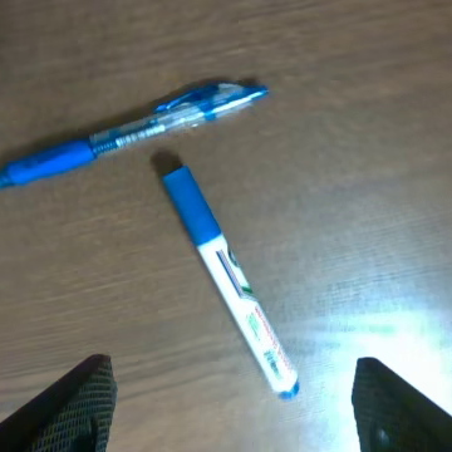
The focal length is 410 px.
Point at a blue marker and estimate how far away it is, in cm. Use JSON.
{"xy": [197, 219], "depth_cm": 19.9}
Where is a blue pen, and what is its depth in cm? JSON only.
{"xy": [217, 99], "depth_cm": 19.5}
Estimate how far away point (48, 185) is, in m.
0.201
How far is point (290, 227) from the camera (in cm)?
22.0
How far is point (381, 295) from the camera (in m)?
0.233
